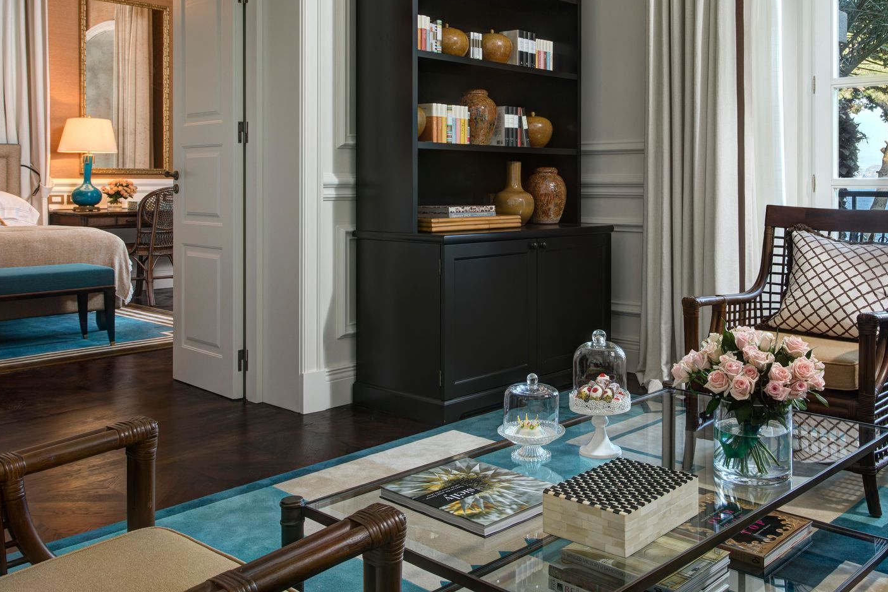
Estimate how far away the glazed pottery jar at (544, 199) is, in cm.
418.8
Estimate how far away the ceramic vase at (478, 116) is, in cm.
393.0
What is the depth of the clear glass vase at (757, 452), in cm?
173.5
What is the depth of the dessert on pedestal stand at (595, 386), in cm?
204.7
